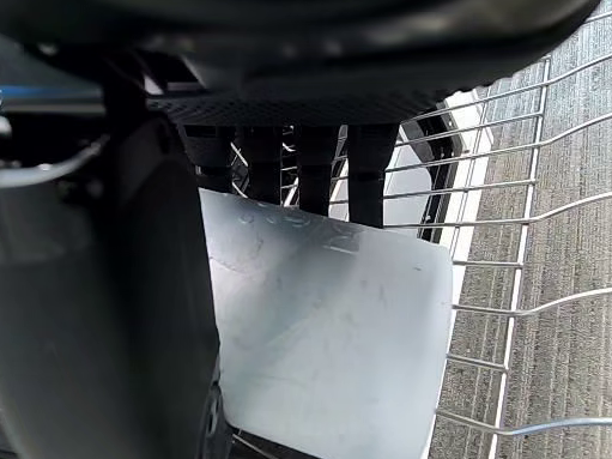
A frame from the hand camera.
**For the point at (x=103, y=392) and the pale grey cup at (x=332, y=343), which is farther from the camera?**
the pale grey cup at (x=332, y=343)

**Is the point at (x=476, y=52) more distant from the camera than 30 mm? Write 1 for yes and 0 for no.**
1

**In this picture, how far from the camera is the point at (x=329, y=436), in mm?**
85 mm

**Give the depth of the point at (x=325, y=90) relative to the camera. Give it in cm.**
6.2 cm

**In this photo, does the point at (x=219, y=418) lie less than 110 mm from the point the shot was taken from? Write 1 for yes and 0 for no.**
1

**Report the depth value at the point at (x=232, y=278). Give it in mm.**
97 mm

